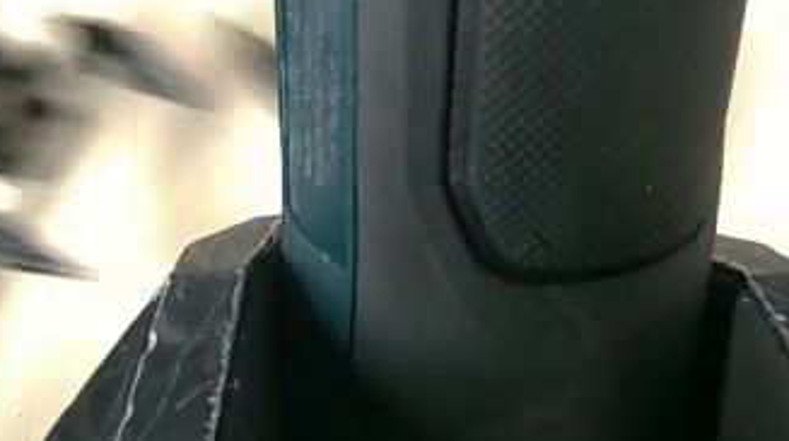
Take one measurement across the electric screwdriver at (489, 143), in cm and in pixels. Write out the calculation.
Real span ≈ 3.3 cm
Edge pixels: (283, 143), (722, 143)
Span in pixels = 722 - 283 = 439 px
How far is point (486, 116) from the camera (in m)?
0.06
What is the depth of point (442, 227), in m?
0.07
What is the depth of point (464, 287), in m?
0.07
